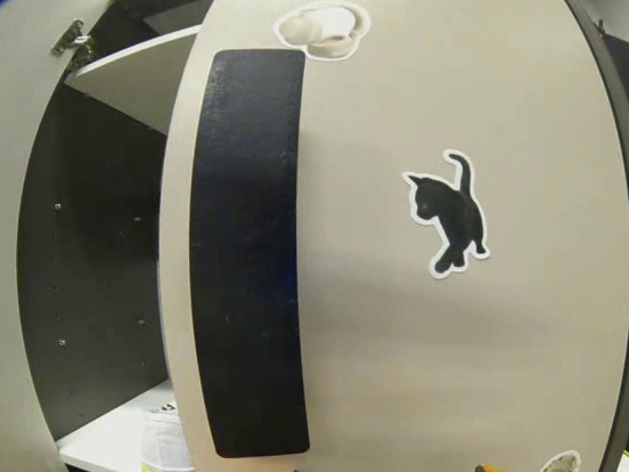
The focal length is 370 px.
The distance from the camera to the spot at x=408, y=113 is 15 cm.
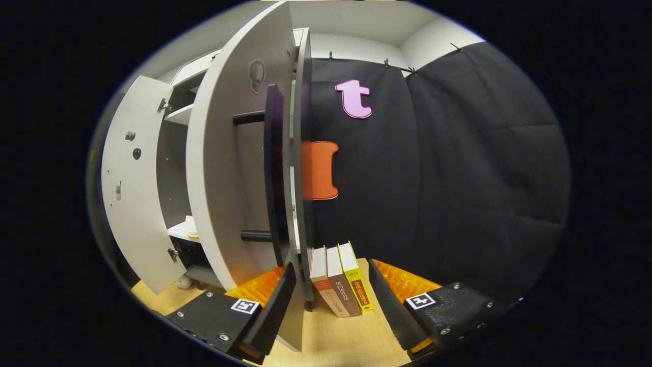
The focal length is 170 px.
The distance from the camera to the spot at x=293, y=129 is 28 cm.
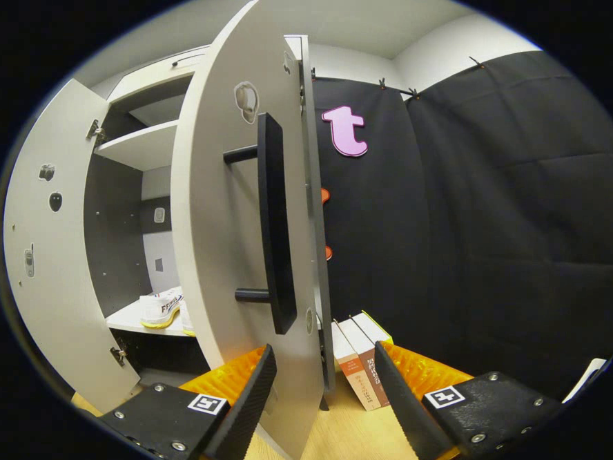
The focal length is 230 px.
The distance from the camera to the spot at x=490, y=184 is 62 cm.
